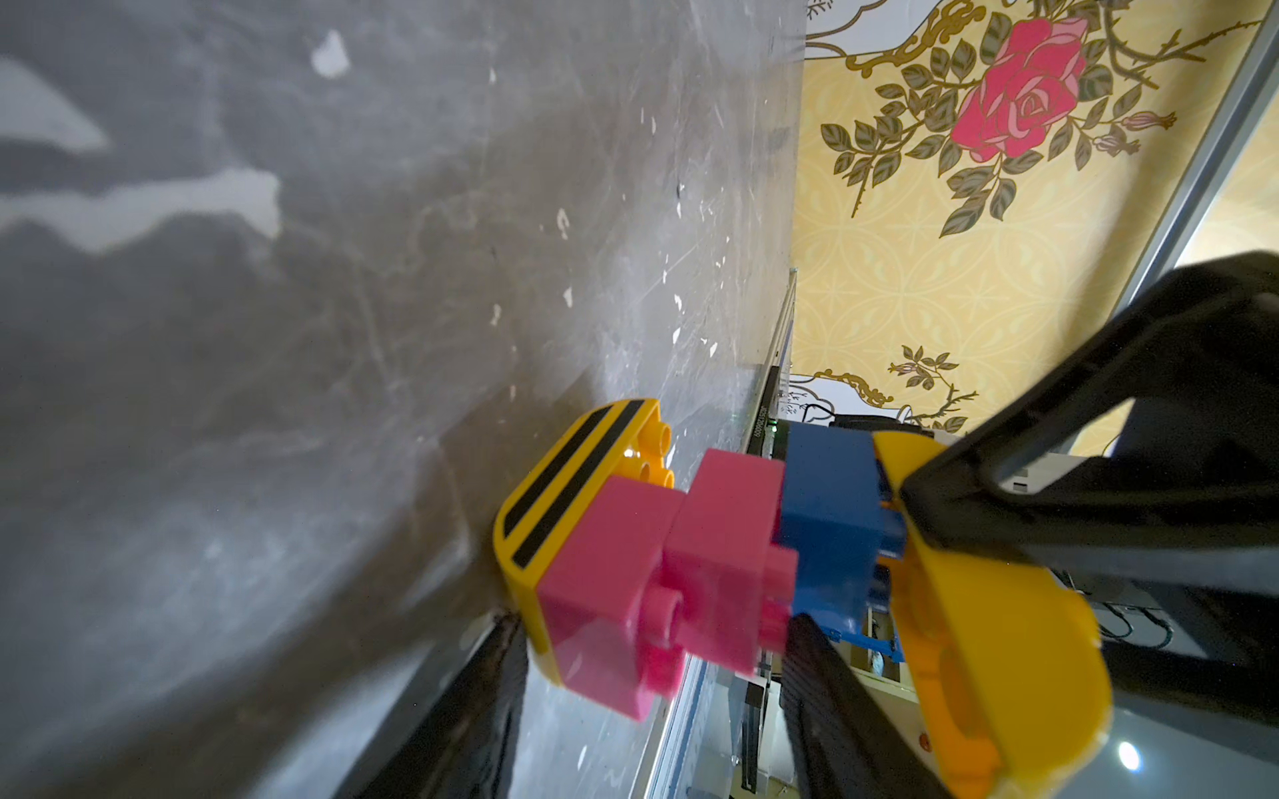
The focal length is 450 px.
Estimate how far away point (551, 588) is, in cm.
8.1
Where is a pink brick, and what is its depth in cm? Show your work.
Location: (603, 588)
Opposite edges: (539, 598), (680, 597)
Size in the image = √((680 - 539)² + (598 - 597)²) = 141 px
Real size ≈ 2.6 cm
Depth = focal length × real size / size in the image = 450 × 2.6 / 141 = 8.3 cm
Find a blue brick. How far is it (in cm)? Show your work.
Location: (826, 511)
Opposite edges: (779, 525), (904, 541)
Size in the image = √((904 - 779)² + (541 - 525)²) = 126 px
Real size ≈ 2.6 cm
Depth = focal length × real size / size in the image = 450 × 2.6 / 126 = 9.3 cm
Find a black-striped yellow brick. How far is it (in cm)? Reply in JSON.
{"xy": [553, 499], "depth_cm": 9.7}
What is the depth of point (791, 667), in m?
0.078
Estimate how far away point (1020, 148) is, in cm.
51.0
